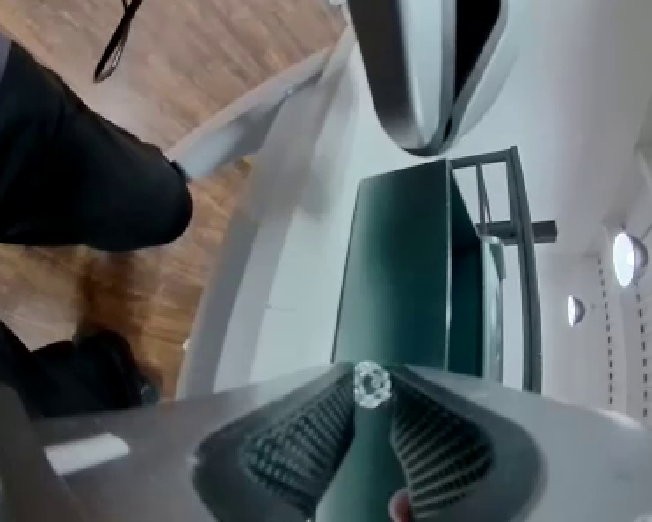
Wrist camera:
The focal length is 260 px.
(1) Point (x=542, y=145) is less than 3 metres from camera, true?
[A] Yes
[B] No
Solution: [A] Yes
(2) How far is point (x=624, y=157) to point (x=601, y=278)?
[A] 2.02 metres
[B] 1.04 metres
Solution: [A] 2.02 metres
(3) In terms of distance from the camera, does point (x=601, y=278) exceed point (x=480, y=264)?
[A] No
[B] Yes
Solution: [B] Yes
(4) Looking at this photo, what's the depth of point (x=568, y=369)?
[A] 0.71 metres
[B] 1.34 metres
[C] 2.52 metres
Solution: [C] 2.52 metres
